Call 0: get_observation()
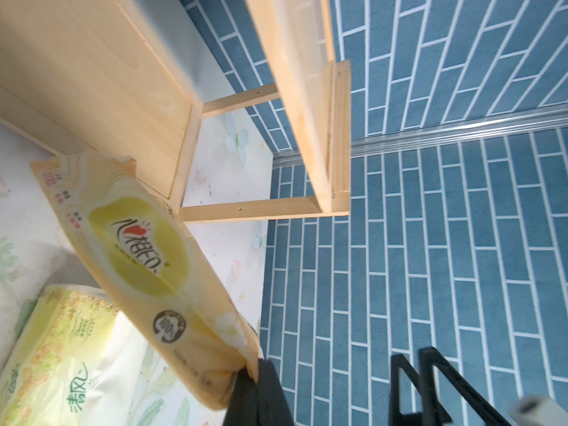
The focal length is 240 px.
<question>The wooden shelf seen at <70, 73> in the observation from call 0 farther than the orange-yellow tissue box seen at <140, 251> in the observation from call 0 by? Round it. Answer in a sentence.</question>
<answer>Depth difference is 10 cm.</answer>
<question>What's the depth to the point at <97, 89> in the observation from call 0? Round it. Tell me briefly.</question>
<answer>Maybe 21 cm.</answer>
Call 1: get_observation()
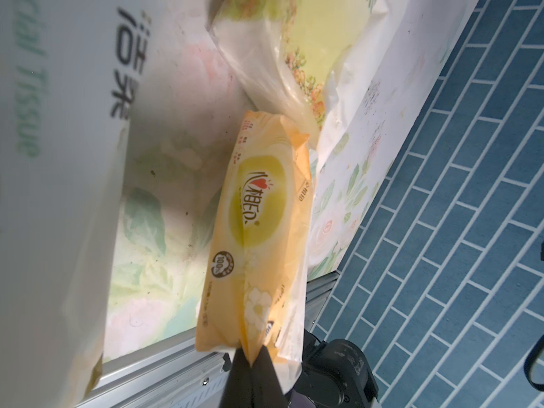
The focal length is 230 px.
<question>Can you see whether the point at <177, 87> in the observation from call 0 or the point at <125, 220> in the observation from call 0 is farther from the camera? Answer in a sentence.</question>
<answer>It's the point at <177, 87> in the observation from call 0.</answer>
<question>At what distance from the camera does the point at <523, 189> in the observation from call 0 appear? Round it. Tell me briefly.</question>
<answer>Approximately 58 cm.</answer>
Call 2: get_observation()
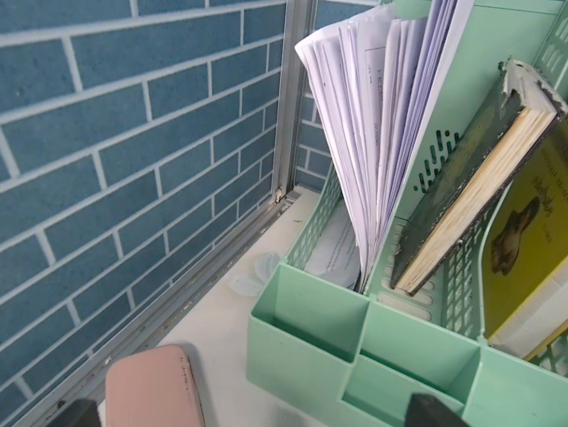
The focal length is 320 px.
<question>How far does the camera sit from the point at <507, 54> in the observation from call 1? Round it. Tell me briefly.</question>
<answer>Somewhere near 49 cm.</answer>
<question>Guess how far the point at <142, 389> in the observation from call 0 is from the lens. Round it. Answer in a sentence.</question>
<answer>It's about 26 cm away.</answer>
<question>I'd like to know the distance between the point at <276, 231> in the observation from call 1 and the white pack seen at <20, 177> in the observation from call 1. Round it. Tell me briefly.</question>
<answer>approx 8 cm</answer>
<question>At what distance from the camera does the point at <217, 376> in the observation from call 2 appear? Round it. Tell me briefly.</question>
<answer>30 cm.</answer>
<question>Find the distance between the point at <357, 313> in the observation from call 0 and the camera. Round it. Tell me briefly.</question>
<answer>Roughly 58 cm.</answer>
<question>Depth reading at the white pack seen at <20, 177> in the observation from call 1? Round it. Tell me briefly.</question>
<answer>4 cm.</answer>
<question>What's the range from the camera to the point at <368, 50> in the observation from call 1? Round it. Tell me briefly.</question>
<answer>Approximately 13 cm.</answer>
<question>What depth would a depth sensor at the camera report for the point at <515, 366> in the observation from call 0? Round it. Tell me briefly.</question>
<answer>Roughly 49 cm.</answer>
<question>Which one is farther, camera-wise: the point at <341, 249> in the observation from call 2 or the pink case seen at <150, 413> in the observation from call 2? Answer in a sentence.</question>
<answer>The point at <341, 249> in the observation from call 2 is the farther one.</answer>
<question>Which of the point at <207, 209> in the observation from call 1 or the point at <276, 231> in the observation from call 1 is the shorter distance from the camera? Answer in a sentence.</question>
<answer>It looks like the point at <276, 231> in the observation from call 1 is nearer.</answer>
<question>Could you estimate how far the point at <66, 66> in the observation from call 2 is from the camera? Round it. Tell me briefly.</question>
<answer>Roughly 23 cm from the viewpoint.</answer>
